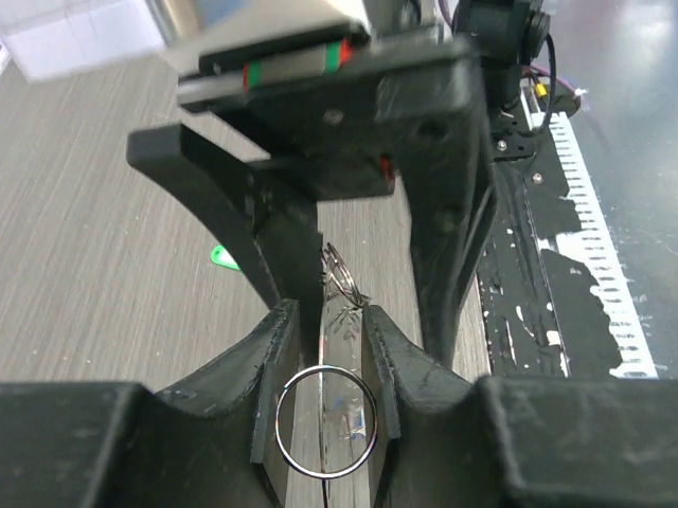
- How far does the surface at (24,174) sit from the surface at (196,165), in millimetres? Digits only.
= 606
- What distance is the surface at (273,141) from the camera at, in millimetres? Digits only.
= 165
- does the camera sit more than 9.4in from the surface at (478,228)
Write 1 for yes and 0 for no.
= 0
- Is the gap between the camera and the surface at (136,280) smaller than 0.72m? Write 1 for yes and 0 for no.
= 1
